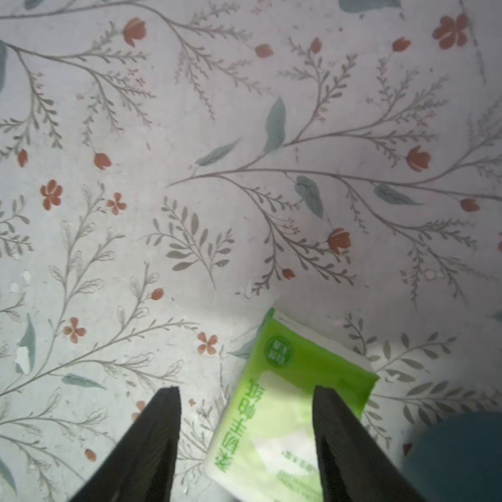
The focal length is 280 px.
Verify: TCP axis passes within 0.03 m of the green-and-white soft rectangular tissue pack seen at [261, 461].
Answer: No
